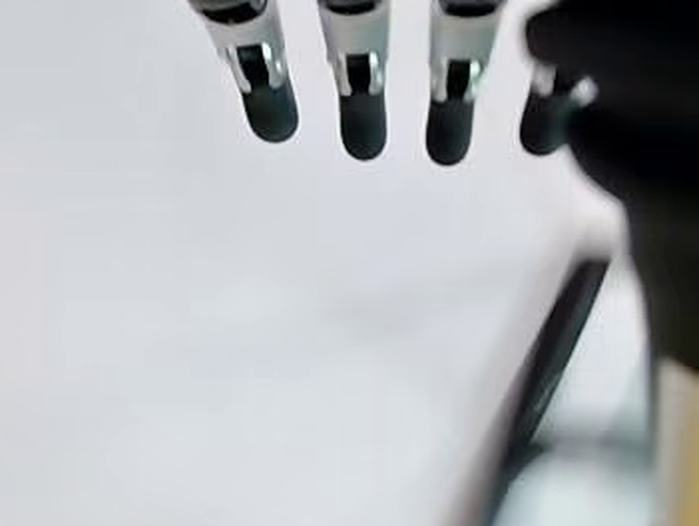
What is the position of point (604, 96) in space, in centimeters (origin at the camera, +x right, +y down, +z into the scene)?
(2.7, -1.8, 6.3)

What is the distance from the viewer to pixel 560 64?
0.067 meters

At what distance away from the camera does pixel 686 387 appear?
2.85 inches

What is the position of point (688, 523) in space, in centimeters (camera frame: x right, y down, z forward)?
(4.9, 3.8, 8.5)

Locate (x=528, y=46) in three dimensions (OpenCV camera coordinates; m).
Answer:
(0.022, -0.026, 0.072)

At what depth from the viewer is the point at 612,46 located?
57 millimetres

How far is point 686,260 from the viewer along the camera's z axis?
6.3cm

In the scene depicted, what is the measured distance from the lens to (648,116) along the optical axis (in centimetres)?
5.9

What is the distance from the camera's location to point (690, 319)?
2.67 inches

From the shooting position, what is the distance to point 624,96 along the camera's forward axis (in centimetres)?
6.0

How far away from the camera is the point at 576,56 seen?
63mm

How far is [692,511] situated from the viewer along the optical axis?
0.083 meters
